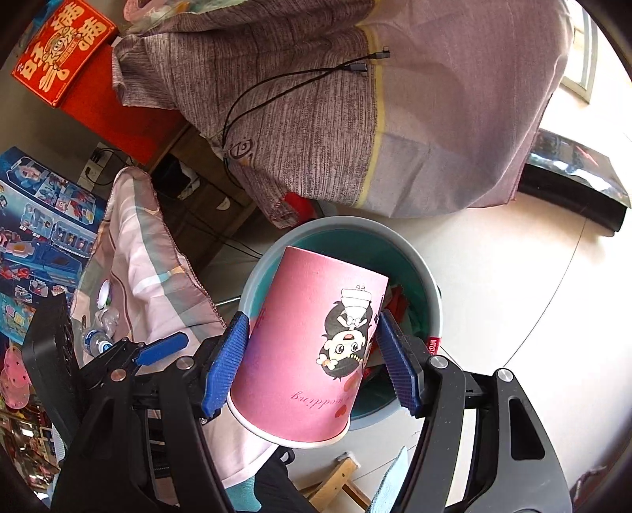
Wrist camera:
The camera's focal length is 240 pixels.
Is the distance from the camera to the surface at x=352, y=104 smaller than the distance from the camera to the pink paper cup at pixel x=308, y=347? nope
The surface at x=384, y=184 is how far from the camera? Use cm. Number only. 33.0
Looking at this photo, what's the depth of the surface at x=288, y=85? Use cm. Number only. 30.4
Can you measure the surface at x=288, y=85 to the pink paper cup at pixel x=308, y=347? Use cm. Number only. 36.5
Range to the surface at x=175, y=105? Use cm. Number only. 37.6
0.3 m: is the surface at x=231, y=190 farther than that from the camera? yep
